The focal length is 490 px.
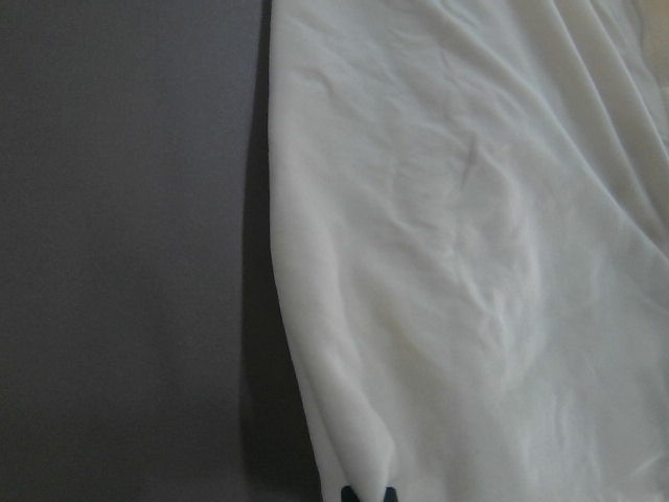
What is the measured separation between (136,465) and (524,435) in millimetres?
154

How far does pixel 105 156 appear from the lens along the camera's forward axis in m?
0.155

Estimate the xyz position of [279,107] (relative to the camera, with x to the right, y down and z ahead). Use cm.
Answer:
(-2.1, -5.6, 18.5)

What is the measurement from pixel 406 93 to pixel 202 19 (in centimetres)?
8.8

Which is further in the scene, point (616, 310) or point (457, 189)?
point (616, 310)

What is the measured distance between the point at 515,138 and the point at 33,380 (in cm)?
22.0

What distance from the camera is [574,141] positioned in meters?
0.259

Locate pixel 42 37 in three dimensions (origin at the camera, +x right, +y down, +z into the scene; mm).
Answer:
(-93, -69, 153)

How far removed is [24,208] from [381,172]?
4.97 inches

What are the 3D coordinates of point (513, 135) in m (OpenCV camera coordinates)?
(0.087, -0.058, 0.237)

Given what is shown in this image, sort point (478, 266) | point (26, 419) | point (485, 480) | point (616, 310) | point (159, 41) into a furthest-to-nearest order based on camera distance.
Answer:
point (616, 310) > point (478, 266) > point (485, 480) > point (159, 41) > point (26, 419)

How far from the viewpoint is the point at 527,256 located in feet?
0.751

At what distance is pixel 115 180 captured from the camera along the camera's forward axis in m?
0.155

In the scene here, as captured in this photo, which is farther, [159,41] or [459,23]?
[459,23]

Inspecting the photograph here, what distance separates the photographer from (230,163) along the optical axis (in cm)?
17.3

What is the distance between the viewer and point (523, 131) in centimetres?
24.0

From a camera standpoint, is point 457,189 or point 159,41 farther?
point 457,189

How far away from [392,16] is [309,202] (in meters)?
0.099

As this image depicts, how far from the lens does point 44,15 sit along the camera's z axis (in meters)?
0.154

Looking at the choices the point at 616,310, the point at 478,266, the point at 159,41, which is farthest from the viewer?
the point at 616,310

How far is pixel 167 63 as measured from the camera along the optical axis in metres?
0.170

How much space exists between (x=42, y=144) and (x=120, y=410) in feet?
0.275

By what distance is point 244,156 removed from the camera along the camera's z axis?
17.6 centimetres
